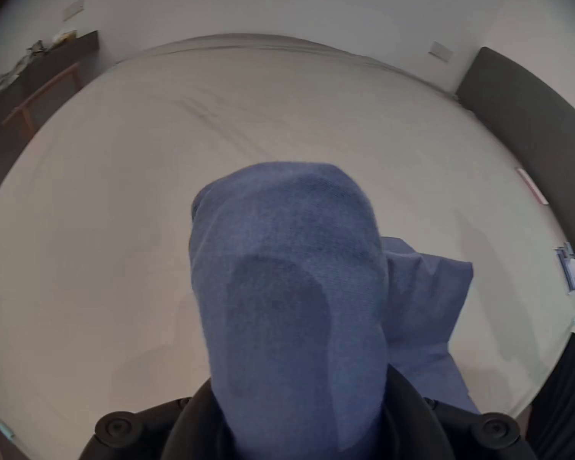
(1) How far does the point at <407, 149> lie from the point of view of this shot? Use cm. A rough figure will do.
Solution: around 34cm
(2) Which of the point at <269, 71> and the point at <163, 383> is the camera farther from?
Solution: the point at <269, 71>
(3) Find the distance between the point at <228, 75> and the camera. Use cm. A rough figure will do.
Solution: around 43cm
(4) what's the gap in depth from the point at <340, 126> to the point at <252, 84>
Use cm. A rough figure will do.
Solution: around 7cm
